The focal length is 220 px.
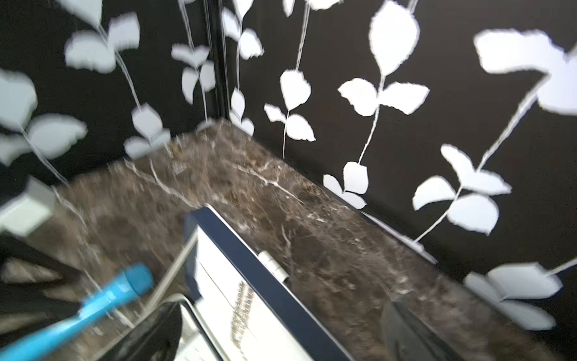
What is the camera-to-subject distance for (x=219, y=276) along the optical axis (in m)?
0.258

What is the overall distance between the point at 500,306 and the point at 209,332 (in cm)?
55.5

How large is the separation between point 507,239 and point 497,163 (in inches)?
5.90

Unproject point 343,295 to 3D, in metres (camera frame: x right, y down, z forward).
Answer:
(0.106, 0.209, 0.422)

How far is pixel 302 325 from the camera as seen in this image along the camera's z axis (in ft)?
0.610

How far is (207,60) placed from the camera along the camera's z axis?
68.9 cm

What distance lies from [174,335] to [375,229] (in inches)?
20.42

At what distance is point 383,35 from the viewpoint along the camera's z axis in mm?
394

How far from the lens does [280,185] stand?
23.86 inches

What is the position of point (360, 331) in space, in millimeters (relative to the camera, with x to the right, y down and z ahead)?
(128, 251, 384)

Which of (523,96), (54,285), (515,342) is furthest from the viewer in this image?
(515,342)

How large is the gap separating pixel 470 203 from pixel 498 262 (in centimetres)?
13.6

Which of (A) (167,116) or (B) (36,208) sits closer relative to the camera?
(B) (36,208)

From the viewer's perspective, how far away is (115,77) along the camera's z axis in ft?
1.733

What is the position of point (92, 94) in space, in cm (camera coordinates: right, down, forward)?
(-47.7, -19.4, 50.7)

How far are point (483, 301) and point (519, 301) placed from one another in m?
0.081

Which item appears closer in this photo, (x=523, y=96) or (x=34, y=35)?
(x=523, y=96)

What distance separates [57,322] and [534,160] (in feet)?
2.084

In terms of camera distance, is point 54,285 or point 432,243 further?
point 432,243

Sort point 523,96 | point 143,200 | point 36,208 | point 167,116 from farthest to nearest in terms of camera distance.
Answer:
point 167,116 > point 143,200 > point 523,96 > point 36,208

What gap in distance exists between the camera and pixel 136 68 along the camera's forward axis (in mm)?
554

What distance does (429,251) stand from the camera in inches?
20.31

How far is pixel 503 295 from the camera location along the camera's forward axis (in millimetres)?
464
